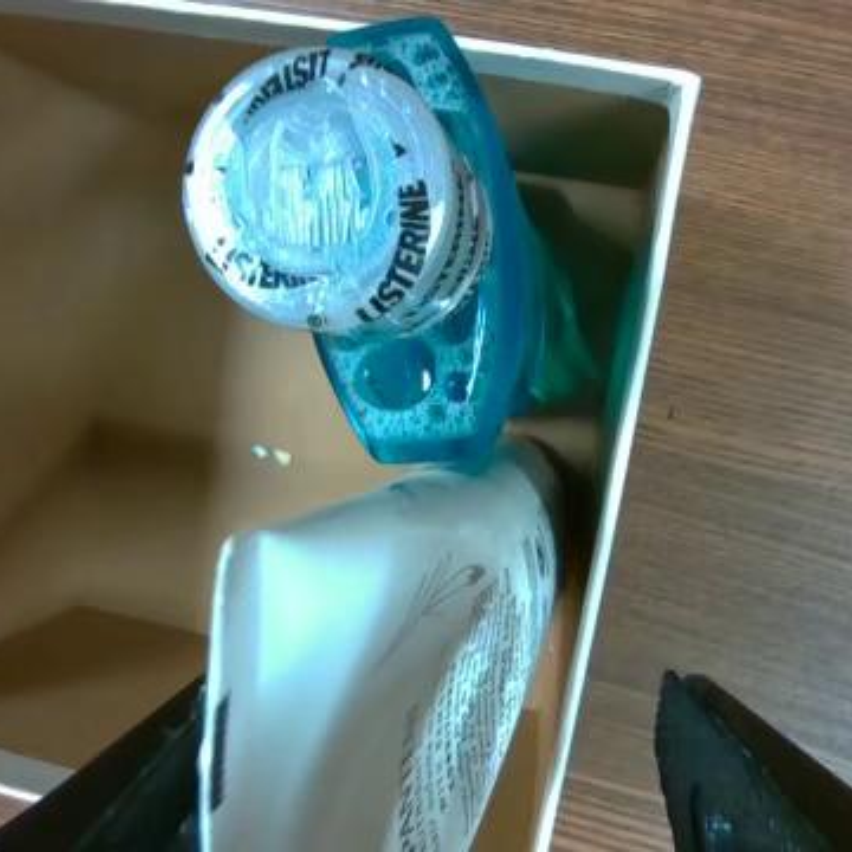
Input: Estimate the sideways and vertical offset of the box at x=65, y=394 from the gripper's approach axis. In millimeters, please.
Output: It's 140 millimeters to the left and 28 millimeters down in the gripper's frame.
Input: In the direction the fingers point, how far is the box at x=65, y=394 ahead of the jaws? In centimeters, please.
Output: 16.9 centimeters more.
